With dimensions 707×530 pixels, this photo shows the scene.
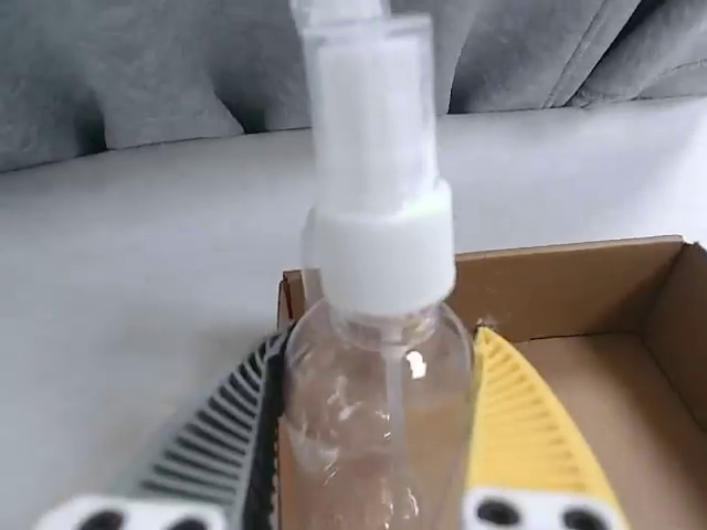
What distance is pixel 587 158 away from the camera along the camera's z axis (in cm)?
37.1

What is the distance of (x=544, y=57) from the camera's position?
1.173 feet

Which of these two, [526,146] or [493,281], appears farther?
[526,146]

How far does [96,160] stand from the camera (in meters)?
0.386

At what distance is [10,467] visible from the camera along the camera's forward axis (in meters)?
0.195

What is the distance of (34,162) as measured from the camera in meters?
0.365

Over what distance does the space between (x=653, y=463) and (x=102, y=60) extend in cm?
33.1

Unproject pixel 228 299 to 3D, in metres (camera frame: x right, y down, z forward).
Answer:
(-0.067, 0.016, 0.265)

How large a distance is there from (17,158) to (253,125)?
167mm

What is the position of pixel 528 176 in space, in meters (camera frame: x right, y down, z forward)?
(0.124, -0.066, 0.355)

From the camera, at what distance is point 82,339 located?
0.811 ft

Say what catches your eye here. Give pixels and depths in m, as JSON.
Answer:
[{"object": "table", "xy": [133, 275], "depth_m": 0.283}, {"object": "box", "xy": [576, 258], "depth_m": 0.208}]

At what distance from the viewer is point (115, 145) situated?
0.372 meters

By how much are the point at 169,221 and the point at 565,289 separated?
0.783ft

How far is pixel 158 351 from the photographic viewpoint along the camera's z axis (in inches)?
9.41

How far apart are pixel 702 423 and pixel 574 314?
0.064 metres

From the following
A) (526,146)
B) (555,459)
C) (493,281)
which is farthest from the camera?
(526,146)

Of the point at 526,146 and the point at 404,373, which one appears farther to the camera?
the point at 526,146
